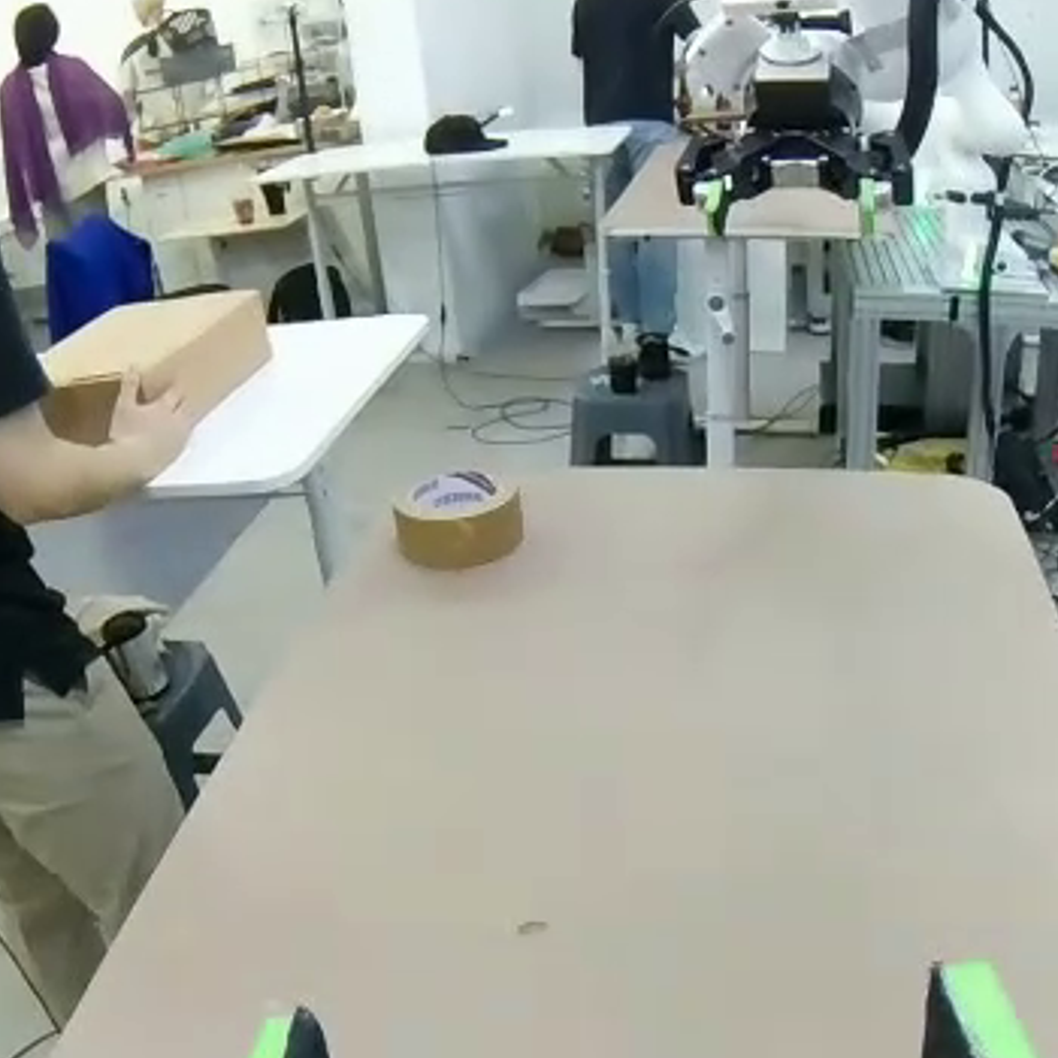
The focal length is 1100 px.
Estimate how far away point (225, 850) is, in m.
0.667
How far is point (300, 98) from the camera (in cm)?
426.7
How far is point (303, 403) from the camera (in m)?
1.360
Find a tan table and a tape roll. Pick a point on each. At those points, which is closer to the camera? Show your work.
Tan table: at (714, 805), depth ≈ 66.0 cm
Tape roll: at (457, 518), depth ≈ 90.6 cm
Depths: 66.0 < 90.6
Closer to the camera: tan table
